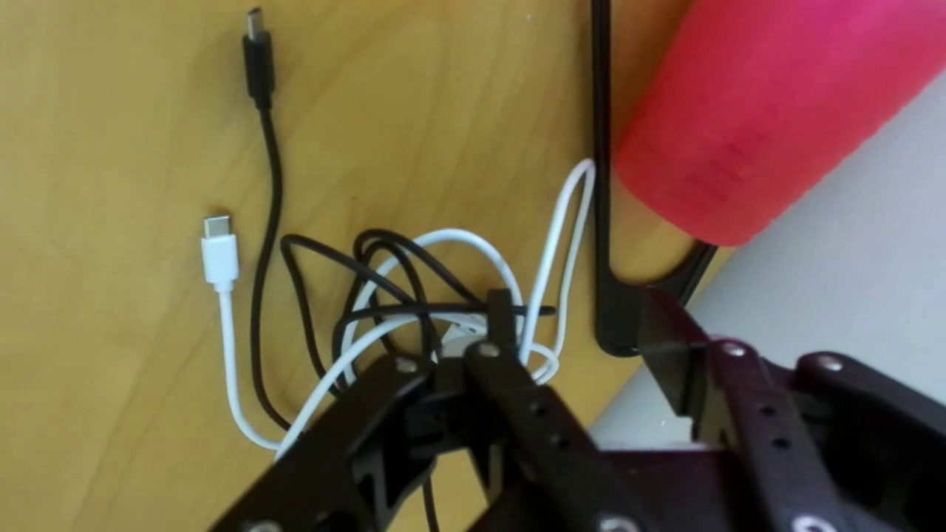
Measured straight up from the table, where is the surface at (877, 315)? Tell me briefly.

Its height is 0.05 m.

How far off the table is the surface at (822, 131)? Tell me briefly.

Its height is 0.06 m.

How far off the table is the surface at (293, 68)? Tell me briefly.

It's 0.00 m up.

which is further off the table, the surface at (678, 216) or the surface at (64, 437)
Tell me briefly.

It's the surface at (678, 216).

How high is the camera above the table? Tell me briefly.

It's 0.18 m up.

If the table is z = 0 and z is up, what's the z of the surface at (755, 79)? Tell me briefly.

It's 0.05 m up.

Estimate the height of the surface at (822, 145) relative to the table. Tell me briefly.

Its height is 0.06 m.

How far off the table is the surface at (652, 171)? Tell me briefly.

It's 0.03 m up.

